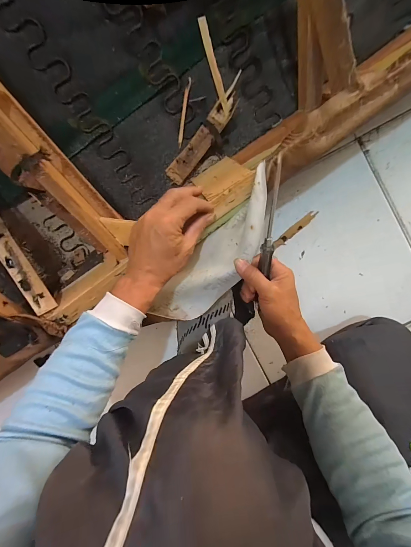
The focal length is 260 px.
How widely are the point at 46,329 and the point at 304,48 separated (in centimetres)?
57.4

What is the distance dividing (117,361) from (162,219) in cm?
18.8

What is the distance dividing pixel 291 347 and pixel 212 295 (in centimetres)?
14.7

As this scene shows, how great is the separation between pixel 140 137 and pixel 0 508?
0.490m

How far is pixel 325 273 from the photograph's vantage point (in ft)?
1.804

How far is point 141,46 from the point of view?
0.398 metres

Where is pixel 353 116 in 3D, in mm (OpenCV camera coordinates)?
(214, -228, 370)

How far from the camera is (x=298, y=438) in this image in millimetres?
392

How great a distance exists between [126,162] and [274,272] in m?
0.327

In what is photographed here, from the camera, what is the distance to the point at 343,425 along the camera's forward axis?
32.4 cm

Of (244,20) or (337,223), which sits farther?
(337,223)

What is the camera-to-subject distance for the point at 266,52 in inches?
17.14

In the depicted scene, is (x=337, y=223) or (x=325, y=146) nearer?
(x=325, y=146)

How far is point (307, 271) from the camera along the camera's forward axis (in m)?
0.551

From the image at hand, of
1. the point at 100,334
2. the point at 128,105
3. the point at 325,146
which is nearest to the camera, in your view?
the point at 100,334

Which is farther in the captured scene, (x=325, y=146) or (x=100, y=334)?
(x=325, y=146)

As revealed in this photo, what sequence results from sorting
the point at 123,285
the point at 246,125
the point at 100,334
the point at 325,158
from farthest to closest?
the point at 325,158 > the point at 246,125 > the point at 123,285 > the point at 100,334

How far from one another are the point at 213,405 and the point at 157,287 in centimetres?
19.9

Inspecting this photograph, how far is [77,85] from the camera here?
397 mm

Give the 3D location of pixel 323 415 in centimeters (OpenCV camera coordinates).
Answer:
(15.6, 18.7, 33.7)

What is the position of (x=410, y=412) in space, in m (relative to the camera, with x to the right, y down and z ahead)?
(0.325, 0.221, 0.405)

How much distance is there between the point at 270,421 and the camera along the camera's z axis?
17.16 inches

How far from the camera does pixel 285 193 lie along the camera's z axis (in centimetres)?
54.9
